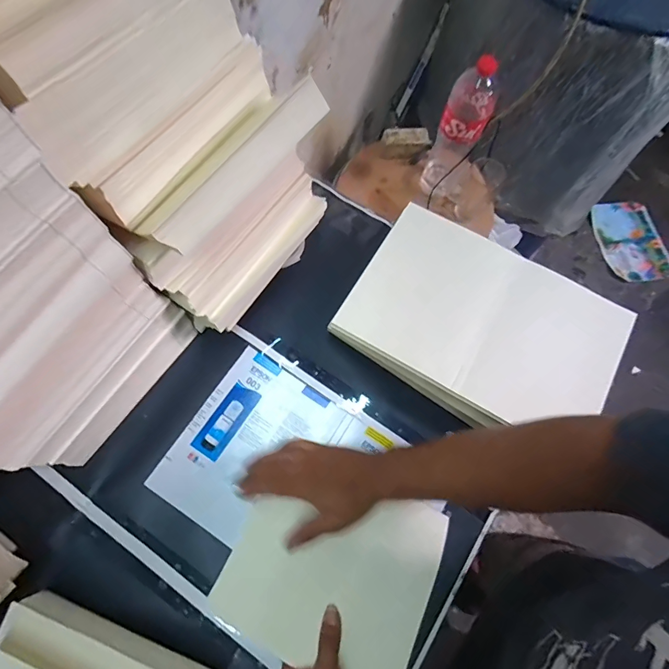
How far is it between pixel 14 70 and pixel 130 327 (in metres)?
0.23

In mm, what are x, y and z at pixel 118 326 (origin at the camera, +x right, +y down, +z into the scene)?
(-227, -8, 418)

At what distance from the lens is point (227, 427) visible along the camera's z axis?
523 millimetres

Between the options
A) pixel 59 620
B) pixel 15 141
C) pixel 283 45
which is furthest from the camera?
pixel 283 45

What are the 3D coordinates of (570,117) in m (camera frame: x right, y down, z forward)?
(0.501, -0.461, 0.846)

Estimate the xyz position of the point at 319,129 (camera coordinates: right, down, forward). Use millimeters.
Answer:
(-34, -473, 919)

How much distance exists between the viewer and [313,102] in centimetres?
39.8

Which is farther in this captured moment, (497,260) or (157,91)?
(497,260)

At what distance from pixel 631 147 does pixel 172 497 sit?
3.544 ft

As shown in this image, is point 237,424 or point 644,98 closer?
point 237,424

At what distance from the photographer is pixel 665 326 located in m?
1.46

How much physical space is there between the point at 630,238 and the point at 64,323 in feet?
6.40

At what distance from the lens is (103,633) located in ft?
1.31

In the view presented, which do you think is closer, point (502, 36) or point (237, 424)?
point (237, 424)

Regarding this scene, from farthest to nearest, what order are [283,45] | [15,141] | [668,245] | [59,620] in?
[668,245], [283,45], [59,620], [15,141]

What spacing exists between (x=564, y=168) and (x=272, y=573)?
1.03m

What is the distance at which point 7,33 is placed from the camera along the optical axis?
0.29 meters

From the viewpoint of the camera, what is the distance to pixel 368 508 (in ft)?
1.35

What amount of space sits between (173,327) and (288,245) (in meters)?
0.18

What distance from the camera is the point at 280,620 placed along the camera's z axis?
45.4 centimetres

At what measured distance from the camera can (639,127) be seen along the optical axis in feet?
2.56

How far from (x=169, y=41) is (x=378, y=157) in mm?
680

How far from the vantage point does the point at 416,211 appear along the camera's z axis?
56.1cm
